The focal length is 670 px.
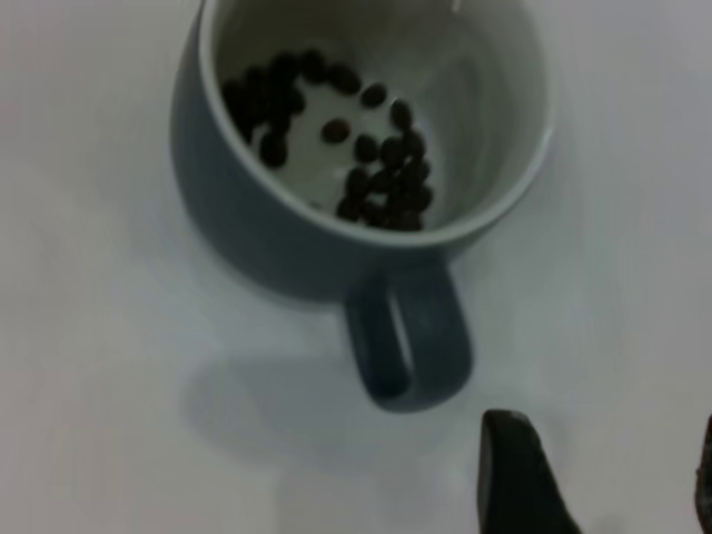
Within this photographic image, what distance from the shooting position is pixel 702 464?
24.8 centimetres

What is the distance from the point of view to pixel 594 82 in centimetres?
25.7

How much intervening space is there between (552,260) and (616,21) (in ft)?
0.323

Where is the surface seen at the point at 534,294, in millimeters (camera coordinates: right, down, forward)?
(66, 8, 241)

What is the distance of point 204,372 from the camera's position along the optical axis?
21.2cm

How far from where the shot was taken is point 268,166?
0.734ft

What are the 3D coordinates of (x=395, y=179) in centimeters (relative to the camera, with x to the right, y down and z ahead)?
(1.6, -3.2, 23.1)

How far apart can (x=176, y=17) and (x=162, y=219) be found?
0.221 ft

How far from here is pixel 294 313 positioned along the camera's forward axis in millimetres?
220

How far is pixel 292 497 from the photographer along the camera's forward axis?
0.701 feet

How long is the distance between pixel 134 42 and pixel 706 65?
0.217 m

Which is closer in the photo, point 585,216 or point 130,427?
point 130,427

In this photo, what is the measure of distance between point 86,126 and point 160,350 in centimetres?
7.4

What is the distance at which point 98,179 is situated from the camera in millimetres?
211

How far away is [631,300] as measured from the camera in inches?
9.83

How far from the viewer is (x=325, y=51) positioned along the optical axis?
0.227 meters

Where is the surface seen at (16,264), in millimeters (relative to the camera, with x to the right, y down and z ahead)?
(-99, -3, 203)

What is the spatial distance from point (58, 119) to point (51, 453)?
10.1cm

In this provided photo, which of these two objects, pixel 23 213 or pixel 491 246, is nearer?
pixel 23 213

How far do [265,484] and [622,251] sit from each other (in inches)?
5.98

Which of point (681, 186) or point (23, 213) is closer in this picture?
point (23, 213)
